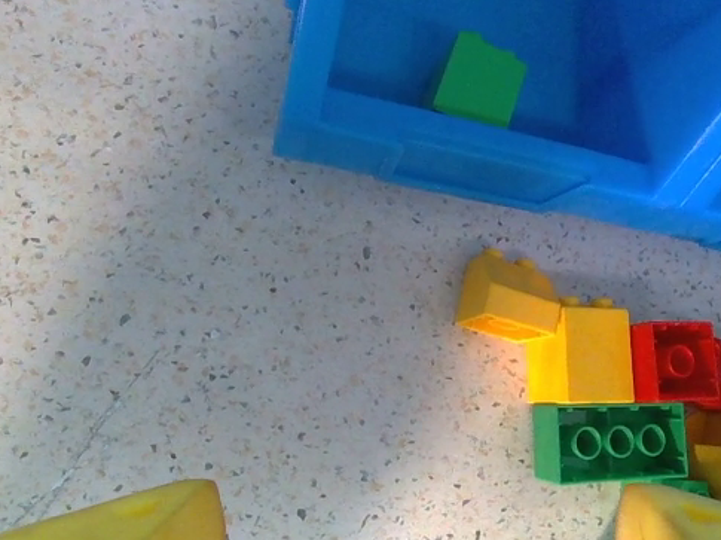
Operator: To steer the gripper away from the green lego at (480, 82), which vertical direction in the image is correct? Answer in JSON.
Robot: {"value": "down"}
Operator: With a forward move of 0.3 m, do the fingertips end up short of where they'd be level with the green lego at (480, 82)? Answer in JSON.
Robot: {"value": false}
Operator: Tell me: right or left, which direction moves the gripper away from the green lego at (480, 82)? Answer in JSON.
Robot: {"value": "left"}
